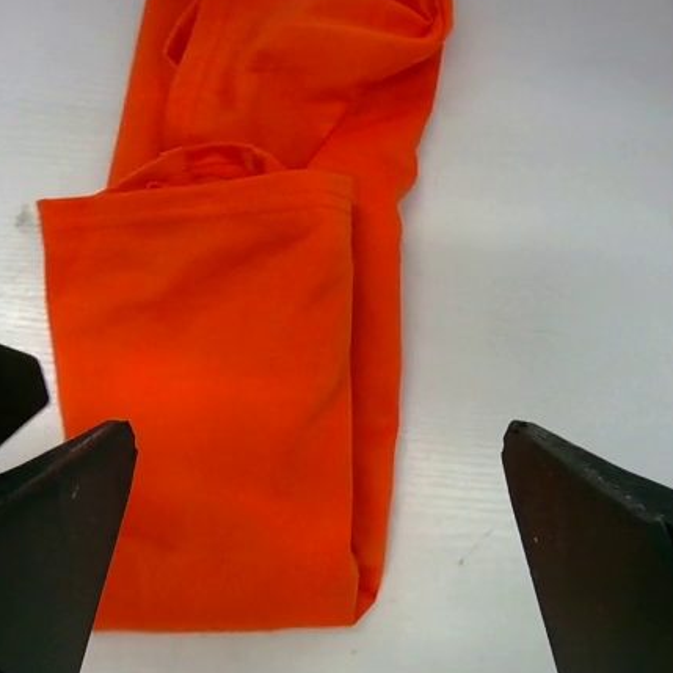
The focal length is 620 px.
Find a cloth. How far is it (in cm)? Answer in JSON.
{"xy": [223, 284], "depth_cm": 25.6}
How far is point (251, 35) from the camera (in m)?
0.30
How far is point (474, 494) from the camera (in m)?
0.29
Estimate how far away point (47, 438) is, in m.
0.29
